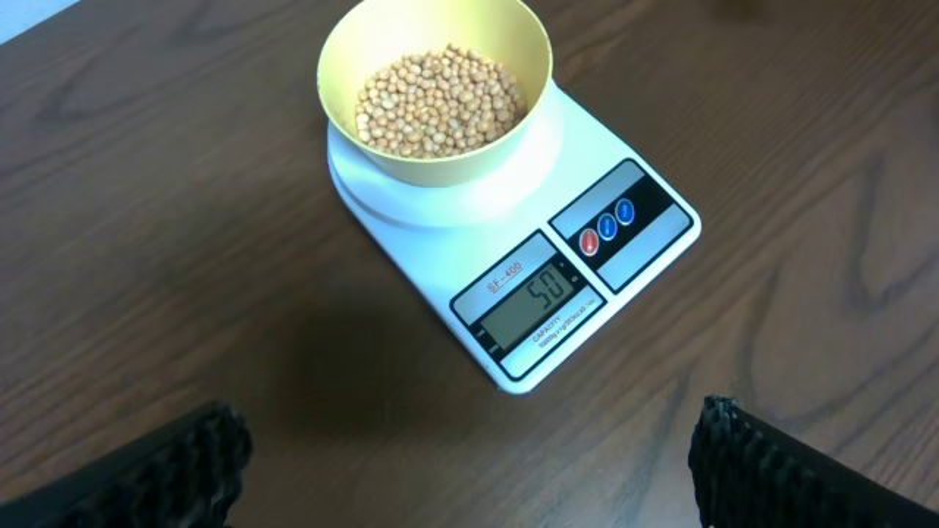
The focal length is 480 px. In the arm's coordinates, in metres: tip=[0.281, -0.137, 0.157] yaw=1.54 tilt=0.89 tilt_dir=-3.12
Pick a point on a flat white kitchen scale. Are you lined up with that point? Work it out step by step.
Flat white kitchen scale: pixel (439, 241)
Spot straight below the gripper: (487, 463)
Offset right in the picture: about -0.026 m
Offset up in the picture: about 0.113 m
Picture right, in the arm's axes = (cos(yaw), sin(yaw)) = (cos(1.54), sin(1.54)) = (0.031, 1.000)
Picture up, in the arm's axes = (-sin(yaw), cos(yaw)) = (-1.000, 0.031)
Move = offset right * picture right + offset up * picture up = -0.026 * (0.031, 1.000) + 0.113 * (-1.000, 0.031) = (-0.114, -0.022) m
New position = tip + move = (0.281, -0.137) + (-0.114, -0.022) = (0.167, -0.159) m
Length of the move = sqrt((-0.114)^2 + (-0.022)^2) = 0.116 m
Lined up (within 0.02 m)? 0.116 >= 0.02, so no
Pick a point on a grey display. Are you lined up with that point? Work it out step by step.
Grey display: pixel (531, 298)
Spot straight below the gripper: (487, 463)
Offset right in the picture: about 0.024 m
Offset up in the picture: about 0.082 m
Picture right, in the arm's axes = (cos(yaw), sin(yaw)) = (cos(1.54), sin(1.54)) = (0.031, 1.000)
Picture up, in the arm's axes = (-sin(yaw), cos(yaw)) = (-1.000, 0.031)
Move = offset right * picture right + offset up * picture up = 0.024 * (0.031, 1.000) + 0.082 * (-1.000, 0.031) = (-0.081, 0.027) m
New position = tip + move = (0.281, -0.137) + (-0.081, 0.027) = (0.200, -0.110) m
Length of the move = sqrt((-0.081)^2 + 0.027^2) = 0.085 m
Lined up (within 0.02 m)? 0.085 >= 0.02, so no
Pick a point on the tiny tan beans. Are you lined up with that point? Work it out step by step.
Tiny tan beans: pixel (439, 101)
Spot straight below the gripper: (487, 463)
Offset right in the picture: about -0.026 m
Offset up in the picture: about 0.185 m
Picture right, in the arm's axes = (cos(yaw), sin(yaw)) = (cos(1.54), sin(1.54)) = (0.031, 1.000)
Picture up, in the arm's axes = (-sin(yaw), cos(yaw)) = (-1.000, 0.031)
Move = offset right * picture right + offset up * picture up = -0.026 * (0.031, 1.000) + 0.185 * (-1.000, 0.031) = (-0.186, -0.020) m
New position = tip + move = (0.281, -0.137) + (-0.186, -0.020) = (0.095, -0.157) m
Length of the move = sqrt((-0.186)^2 + (-0.020)^2) = 0.187 m
Lined up (within 0.02 m)? 0.187 >= 0.02, so no
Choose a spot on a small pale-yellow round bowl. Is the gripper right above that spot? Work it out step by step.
Small pale-yellow round bowl: pixel (437, 27)
Spot straight below the gripper: (487, 463)
Offset right in the picture: about -0.027 m
Offset up in the picture: about 0.236 m
Picture right, in the arm's axes = (cos(yaw), sin(yaw)) = (cos(1.54), sin(1.54)) = (0.031, 1.000)
Picture up, in the arm's axes = (-sin(yaw), cos(yaw)) = (-1.000, 0.031)
Move = offset right * picture right + offset up * picture up = -0.027 * (0.031, 1.000) + 0.236 * (-1.000, 0.031) = (-0.237, -0.020) m
New position = tip + move = (0.281, -0.137) + (-0.237, -0.020) = (0.044, -0.157) m
Length of the move = sqrt((-0.237)^2 + (-0.020)^2) = 0.238 m
Lined up (within 0.02 m)? 0.238 >= 0.02, so no
